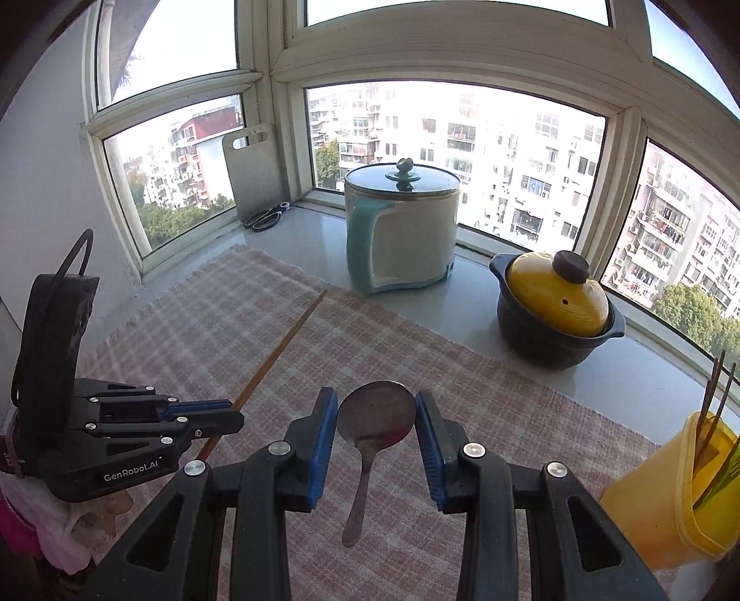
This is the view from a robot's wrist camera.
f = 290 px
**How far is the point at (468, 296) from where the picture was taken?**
40.9 cm

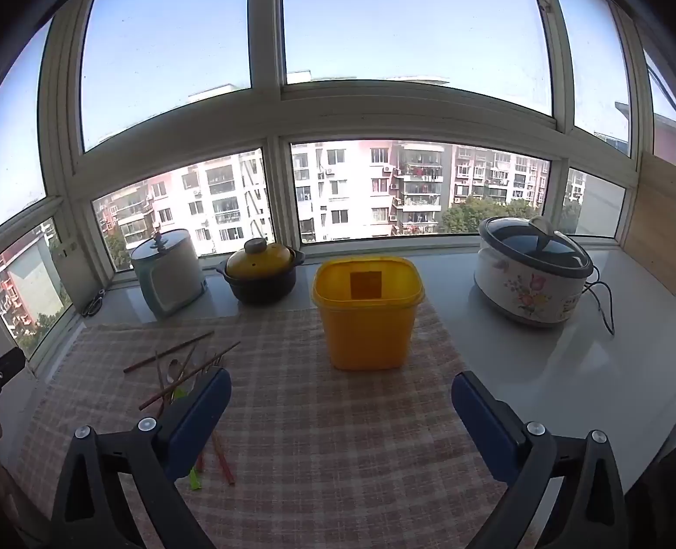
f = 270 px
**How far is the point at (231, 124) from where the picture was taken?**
50.7 cm

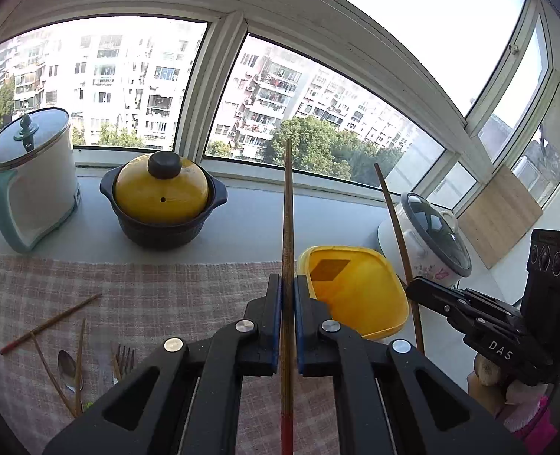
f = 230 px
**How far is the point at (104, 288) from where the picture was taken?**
23.3 cm

